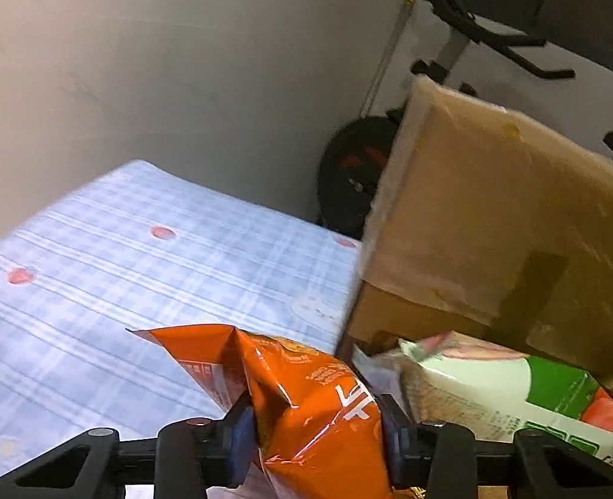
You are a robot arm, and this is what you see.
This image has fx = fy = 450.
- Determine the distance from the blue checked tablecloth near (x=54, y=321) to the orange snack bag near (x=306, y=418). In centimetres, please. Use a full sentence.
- The blue checked tablecloth near (x=54, y=321) and the orange snack bag near (x=306, y=418) sit about 22.4 centimetres from each other.
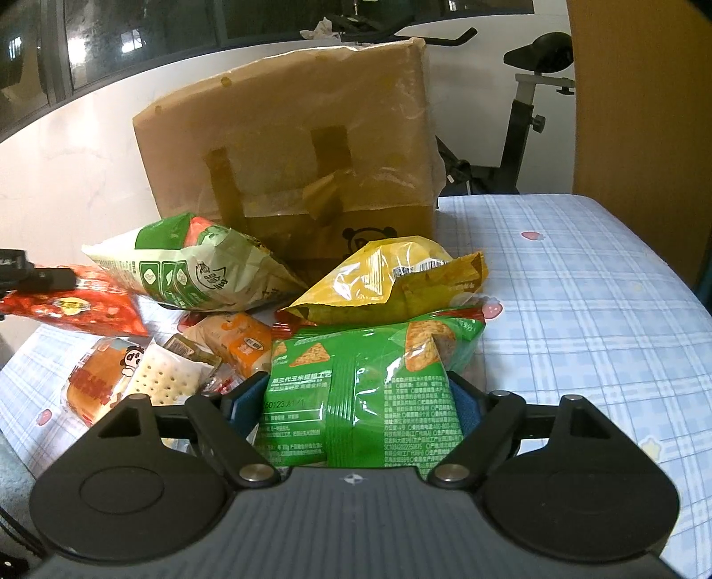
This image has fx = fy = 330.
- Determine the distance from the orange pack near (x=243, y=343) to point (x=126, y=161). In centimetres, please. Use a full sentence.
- The orange pack near (x=243, y=343) and point (x=126, y=161) sit about 111.9 centimetres from each other.
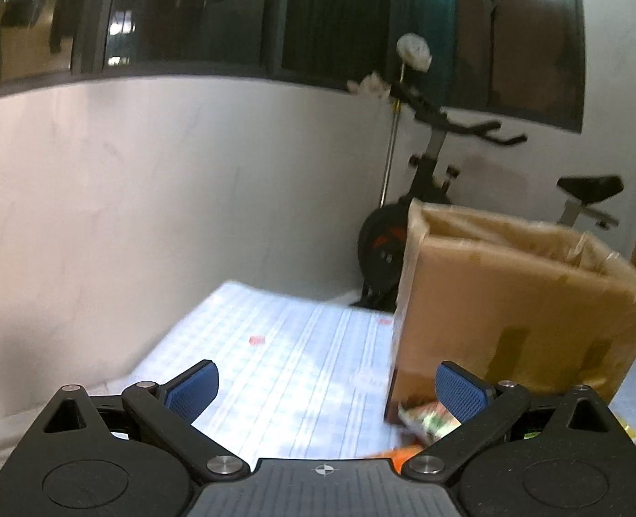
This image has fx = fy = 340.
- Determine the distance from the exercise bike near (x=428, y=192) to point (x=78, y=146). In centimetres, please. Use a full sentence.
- The exercise bike near (x=428, y=192) and point (x=78, y=146) sit about 122.1 centimetres from each other.
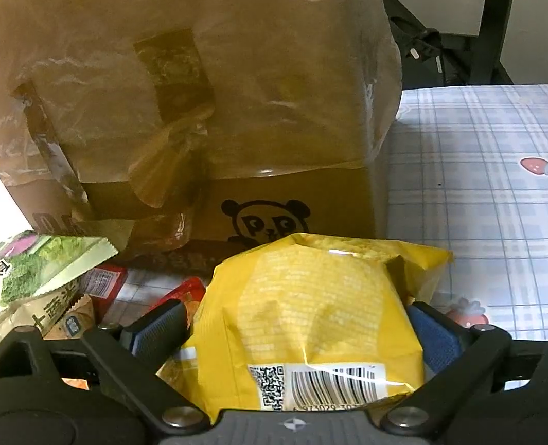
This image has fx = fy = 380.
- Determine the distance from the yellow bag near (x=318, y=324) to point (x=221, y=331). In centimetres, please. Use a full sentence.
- The yellow bag near (x=318, y=324) and point (x=221, y=331) sit about 2.9 centimetres from each other.
